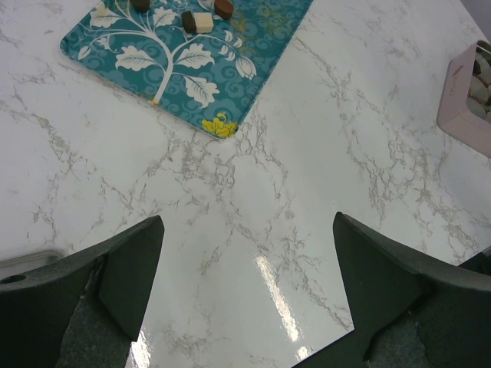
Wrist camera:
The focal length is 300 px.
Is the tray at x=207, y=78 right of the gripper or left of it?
Left!
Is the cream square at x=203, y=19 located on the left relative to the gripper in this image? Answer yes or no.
yes
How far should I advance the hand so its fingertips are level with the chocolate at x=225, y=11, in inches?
16.9 in forward.
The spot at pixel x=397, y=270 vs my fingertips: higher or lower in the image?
In the image, the spot at pixel x=397, y=270 appears lower than the fingertips.
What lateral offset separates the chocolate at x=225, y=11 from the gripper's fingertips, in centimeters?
That's 3.5 cm to the left.
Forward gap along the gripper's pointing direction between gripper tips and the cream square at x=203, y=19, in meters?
Roughly 0.401 m.
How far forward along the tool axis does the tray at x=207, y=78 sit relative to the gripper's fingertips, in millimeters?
I'd say 323 mm.
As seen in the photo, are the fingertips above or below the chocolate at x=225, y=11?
In the photo, the fingertips are below the chocolate at x=225, y=11.
